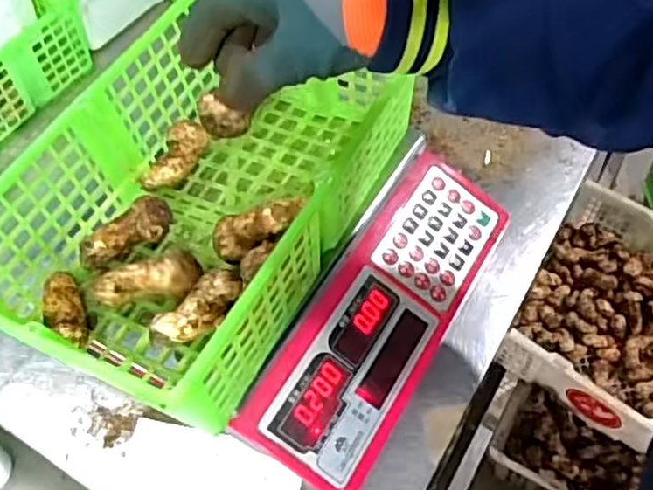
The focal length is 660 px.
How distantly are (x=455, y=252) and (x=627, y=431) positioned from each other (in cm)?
62.5

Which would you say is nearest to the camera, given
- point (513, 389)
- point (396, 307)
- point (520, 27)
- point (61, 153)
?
point (520, 27)

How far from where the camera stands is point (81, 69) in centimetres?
82.3

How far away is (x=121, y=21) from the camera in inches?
33.68

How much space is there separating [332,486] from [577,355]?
0.78 metres

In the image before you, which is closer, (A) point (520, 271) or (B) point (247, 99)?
(B) point (247, 99)

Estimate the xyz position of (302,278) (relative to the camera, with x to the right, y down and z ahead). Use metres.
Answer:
(-0.017, 0.024, 0.464)

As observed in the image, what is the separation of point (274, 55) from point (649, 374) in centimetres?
97.5

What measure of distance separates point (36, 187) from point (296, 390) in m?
0.24

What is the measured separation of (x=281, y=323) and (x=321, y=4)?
0.22 meters

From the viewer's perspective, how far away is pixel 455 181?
1.969 ft

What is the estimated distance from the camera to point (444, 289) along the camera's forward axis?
556 millimetres

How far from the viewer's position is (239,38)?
404 mm

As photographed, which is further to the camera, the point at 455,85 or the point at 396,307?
the point at 396,307

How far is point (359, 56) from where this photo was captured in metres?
0.35

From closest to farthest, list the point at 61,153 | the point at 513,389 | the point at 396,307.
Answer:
the point at 61,153 → the point at 396,307 → the point at 513,389

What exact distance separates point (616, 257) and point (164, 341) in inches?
37.66

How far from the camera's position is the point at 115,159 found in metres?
0.53

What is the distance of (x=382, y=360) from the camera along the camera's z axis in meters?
0.52

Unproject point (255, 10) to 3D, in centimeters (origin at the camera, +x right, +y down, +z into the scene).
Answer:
(-3.8, -12.4, 35.1)

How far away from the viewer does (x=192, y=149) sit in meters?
0.56

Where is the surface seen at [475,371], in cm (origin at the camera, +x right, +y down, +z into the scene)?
(12.9, 11.0, 56.5)

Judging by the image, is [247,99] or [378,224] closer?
[247,99]
